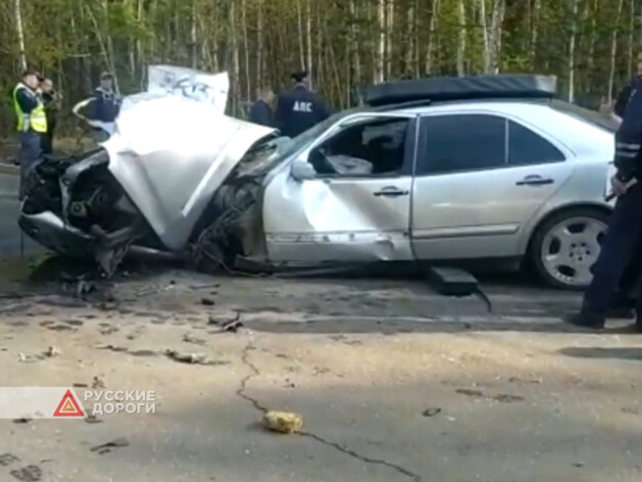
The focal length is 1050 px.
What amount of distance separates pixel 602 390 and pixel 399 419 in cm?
120

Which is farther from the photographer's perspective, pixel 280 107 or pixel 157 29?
pixel 157 29

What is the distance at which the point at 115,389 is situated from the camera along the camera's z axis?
5452 millimetres

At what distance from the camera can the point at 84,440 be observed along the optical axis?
4.67 metres

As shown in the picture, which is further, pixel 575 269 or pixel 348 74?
pixel 348 74

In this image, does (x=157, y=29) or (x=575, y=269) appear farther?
(x=157, y=29)

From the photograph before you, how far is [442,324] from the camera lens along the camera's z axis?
272 inches

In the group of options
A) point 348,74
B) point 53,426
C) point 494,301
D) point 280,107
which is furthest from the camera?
point 348,74

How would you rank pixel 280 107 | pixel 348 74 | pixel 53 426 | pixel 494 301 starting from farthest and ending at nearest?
pixel 348 74, pixel 280 107, pixel 494 301, pixel 53 426

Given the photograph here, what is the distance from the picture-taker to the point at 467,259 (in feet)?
26.5

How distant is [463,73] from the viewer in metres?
23.9

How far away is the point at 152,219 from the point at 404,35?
719 inches

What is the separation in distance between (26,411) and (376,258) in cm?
362

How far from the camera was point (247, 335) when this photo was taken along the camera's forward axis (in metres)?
6.61

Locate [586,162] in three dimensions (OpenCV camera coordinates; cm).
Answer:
(200, -59, 791)

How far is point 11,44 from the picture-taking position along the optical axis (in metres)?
31.8

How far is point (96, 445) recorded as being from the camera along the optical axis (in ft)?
15.1

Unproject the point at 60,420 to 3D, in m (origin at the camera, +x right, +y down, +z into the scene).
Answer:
(-1.23, 0.84, 4.95)

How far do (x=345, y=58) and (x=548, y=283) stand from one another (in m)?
21.3

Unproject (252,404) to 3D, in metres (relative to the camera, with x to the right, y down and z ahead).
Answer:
(-0.34, 0.81, 5.20)

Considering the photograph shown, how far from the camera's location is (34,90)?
50.2 feet

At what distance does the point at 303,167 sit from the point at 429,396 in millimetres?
3159

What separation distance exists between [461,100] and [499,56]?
1461cm
